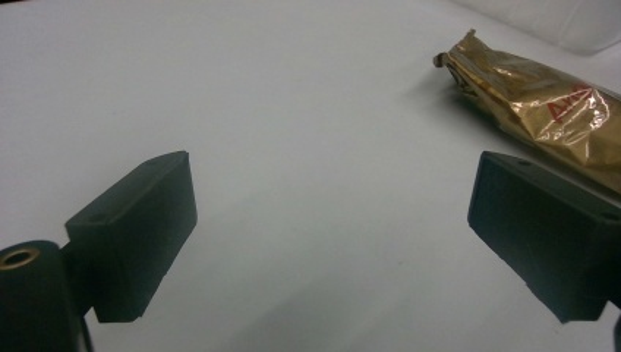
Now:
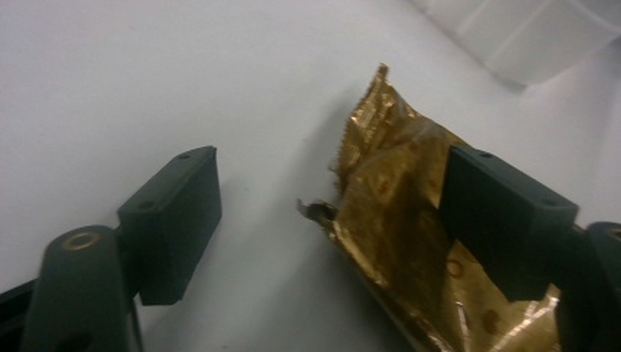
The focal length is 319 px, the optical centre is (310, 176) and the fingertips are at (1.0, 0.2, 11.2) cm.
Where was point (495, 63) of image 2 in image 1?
[567, 41]
